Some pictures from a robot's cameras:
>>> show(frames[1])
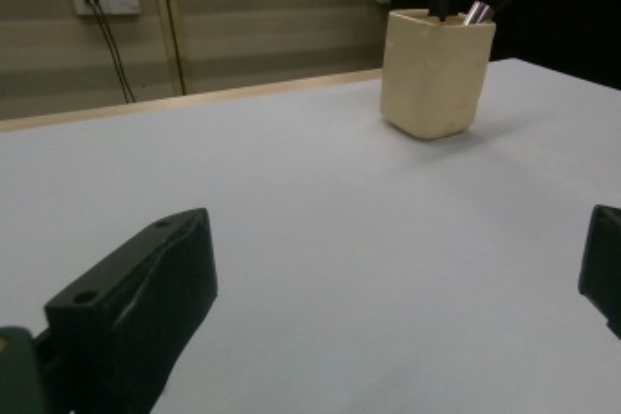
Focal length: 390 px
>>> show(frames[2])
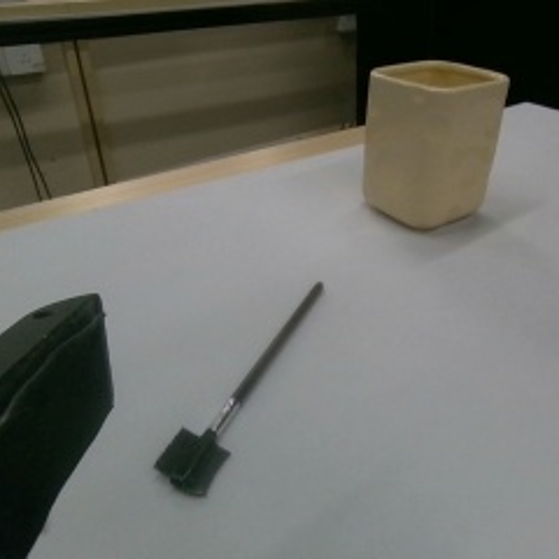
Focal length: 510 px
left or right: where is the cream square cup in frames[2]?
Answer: right
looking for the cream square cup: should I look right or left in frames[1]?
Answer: right
